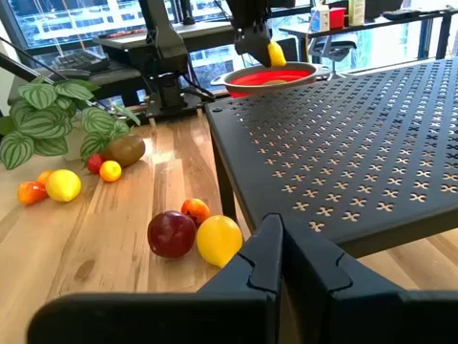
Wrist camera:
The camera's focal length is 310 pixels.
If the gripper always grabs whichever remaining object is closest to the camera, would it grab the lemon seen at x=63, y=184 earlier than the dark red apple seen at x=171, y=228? No.
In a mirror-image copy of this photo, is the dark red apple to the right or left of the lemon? Left.
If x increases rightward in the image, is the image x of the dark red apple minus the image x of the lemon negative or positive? Positive.
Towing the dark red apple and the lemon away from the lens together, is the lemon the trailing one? No.
